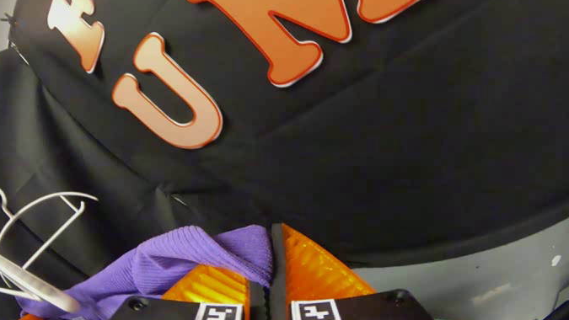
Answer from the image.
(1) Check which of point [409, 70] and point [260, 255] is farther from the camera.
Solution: Point [409, 70]
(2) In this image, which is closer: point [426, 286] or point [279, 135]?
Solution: Point [279, 135]
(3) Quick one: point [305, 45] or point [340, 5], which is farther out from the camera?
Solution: Point [305, 45]
